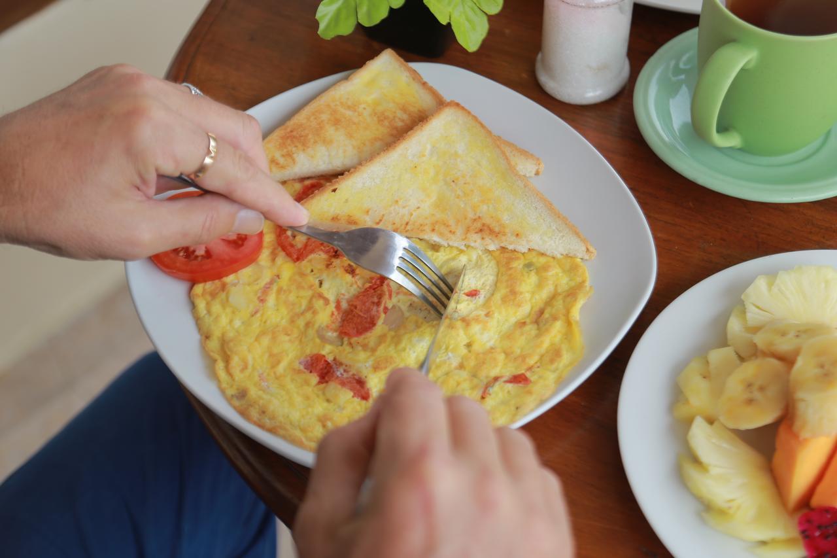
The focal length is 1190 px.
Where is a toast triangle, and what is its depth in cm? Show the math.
Location: (448, 191)
Edge pixels: (313, 194), (594, 250)
Size in pixels = √((594 − 313)² + (250 − 194)²) = 287 px
True size ≈ 15.7 cm
Depth = focal length × true size / size in pixels = 1190 × 15.7 / 287 = 65.1 cm
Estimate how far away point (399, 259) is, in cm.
61.0
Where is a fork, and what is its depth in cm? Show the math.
Location: (382, 257)
Edge pixels: (166, 176), (452, 290)
Size in pixels = √((452 − 166)² + (290 − 176)²) = 308 px
True size ≈ 15.9 cm
Depth = focal length × true size / size in pixels = 1190 × 15.9 / 308 = 61.4 cm
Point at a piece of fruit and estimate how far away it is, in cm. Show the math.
Location: (734, 485)
Edge pixels: (690, 428), (776, 539)
Size in pixels = √((776 − 690)² + (539 − 428)²) = 140 px
True size ≈ 6.2 cm
Depth = focal length × true size / size in pixels = 1190 × 6.2 / 140 = 52.7 cm
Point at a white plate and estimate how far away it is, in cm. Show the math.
Location: (561, 184)
Edge pixels: (142, 318), (632, 197)
Size in pixels = √((632 − 142)² + (318 − 197)²) = 505 px
True size ≈ 26.6 cm
Depth = focal length × true size / size in pixels = 1190 × 26.6 / 505 = 62.7 cm
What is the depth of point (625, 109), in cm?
69.6
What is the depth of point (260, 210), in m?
0.595
